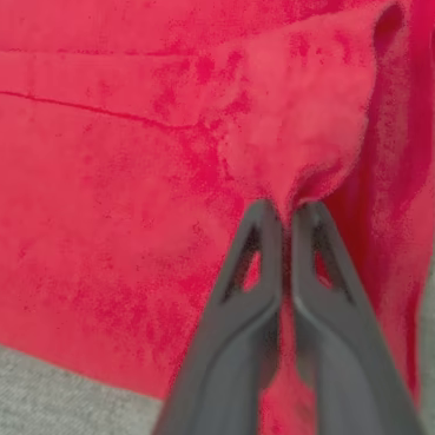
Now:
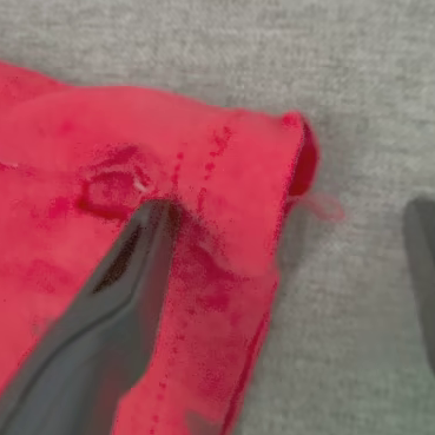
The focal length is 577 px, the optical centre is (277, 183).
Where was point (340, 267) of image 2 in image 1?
out of view
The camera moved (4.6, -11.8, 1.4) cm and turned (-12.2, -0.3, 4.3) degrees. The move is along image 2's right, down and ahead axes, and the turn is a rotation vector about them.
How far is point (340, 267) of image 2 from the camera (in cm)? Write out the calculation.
In image 1: out of view, so can't triangulate
Estimated depth ≈ 10.3 cm
